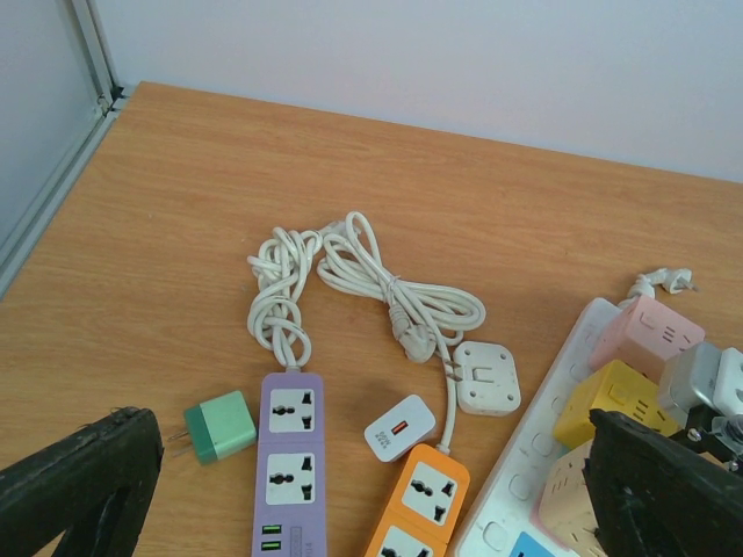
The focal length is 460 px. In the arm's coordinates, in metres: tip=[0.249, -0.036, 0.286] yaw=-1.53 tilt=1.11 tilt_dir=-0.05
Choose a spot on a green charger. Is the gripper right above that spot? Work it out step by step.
Green charger: at (221, 425)
Spot straight below the gripper: below the image
Gap right in the image ≈ -0.068 m
Gap up in the image ≈ 0.082 m
Image right, in the arm's axes = (cos(yaw), sin(yaw)) = (cos(-1.53), sin(-1.53)) = (0.041, -0.999)
Image up, in the arm's axes = (-sin(yaw), cos(yaw)) = (0.999, 0.041)
Move = gap right × image right + gap up × image up = -0.068 × (0.041, -0.999) + 0.082 × (0.999, 0.041) = (0.079, 0.071) m
Goal = tip + move = (0.249, -0.036) + (0.079, 0.071) = (0.328, 0.035) m
Length of the move = √(0.079² + 0.071²) = 0.106 m
Lined up (within 0.02 m)? 0.106 ≥ 0.02, so no
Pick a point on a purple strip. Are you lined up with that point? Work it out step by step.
Purple strip: at (289, 464)
Spot straight below the gripper: below the image
Gap right in the image ≈ -0.014 m
Gap up in the image ≈ 0.056 m
Image right, in the arm's axes = (cos(yaw), sin(yaw)) = (cos(-1.53), sin(-1.53)) = (0.041, -0.999)
Image up, in the arm's axes = (-sin(yaw), cos(yaw)) = (0.999, 0.041)
Move = gap right × image right + gap up × image up = -0.014 × (0.041, -0.999) + 0.056 × (0.999, 0.041) = (0.055, 0.016) m
Goal = tip + move = (0.249, -0.036) + (0.055, 0.016) = (0.304, -0.020) m
Length of the move = √(0.055² + 0.016²) = 0.057 m
Lined up (within 0.02 m)? 0.057 ≥ 0.02, so no
